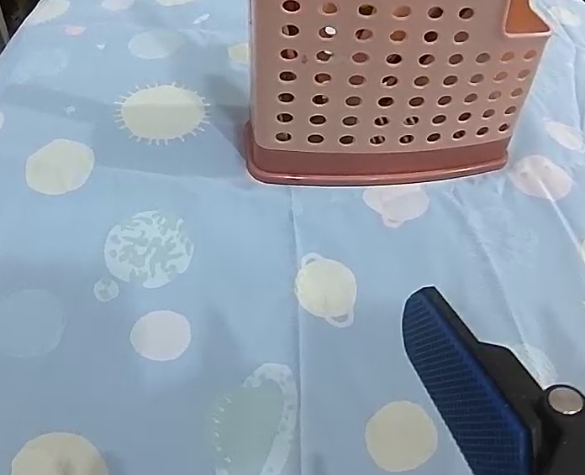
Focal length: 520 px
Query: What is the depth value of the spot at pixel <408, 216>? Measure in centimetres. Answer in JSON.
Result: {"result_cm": 30.9}
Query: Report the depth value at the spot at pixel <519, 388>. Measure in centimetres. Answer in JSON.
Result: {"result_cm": 8.3}
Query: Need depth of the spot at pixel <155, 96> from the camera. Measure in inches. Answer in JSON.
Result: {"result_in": 14.4}
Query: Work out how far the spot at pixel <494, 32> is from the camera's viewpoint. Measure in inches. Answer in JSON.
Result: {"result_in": 10.1}
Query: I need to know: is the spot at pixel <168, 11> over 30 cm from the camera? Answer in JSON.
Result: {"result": true}
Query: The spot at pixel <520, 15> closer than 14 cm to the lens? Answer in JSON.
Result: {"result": false}
